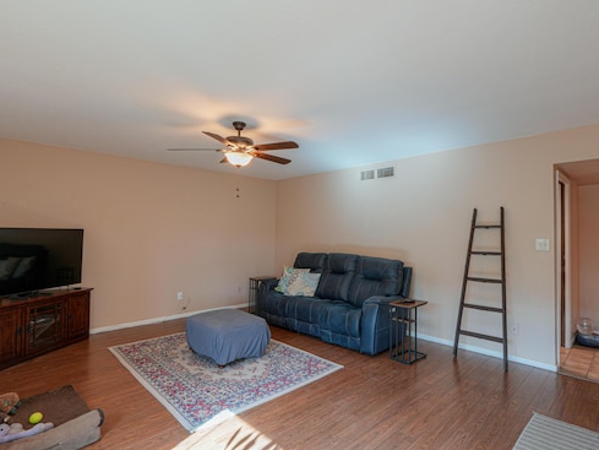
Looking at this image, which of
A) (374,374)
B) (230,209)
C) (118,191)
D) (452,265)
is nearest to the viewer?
(374,374)

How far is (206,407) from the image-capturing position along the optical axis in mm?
2675

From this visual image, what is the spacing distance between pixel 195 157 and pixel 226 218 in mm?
1459

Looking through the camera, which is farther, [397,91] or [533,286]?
[533,286]

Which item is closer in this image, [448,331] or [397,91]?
[397,91]

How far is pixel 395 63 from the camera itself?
2.10 meters

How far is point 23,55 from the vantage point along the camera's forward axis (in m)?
2.22

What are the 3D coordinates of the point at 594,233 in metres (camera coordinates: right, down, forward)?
(4.16, 0.12, 4.41)

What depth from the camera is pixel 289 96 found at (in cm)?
266

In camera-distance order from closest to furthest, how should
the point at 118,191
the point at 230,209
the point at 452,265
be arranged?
the point at 452,265, the point at 118,191, the point at 230,209

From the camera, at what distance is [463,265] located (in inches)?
155

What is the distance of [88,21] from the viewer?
6.03ft

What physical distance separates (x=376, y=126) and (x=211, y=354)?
9.38 feet

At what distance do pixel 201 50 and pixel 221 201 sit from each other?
4.02 meters

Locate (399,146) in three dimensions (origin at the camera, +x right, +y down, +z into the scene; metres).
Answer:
(1.24, -0.96, 4.01)

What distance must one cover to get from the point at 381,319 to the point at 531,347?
5.21ft

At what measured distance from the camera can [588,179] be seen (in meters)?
4.13

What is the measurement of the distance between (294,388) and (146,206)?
3.56m

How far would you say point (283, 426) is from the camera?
94.6 inches

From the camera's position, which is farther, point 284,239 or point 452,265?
point 284,239

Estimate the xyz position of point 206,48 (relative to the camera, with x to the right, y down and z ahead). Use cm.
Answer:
(-55, -105, 203)

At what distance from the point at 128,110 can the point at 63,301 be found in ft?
8.03

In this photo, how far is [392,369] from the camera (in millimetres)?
3356
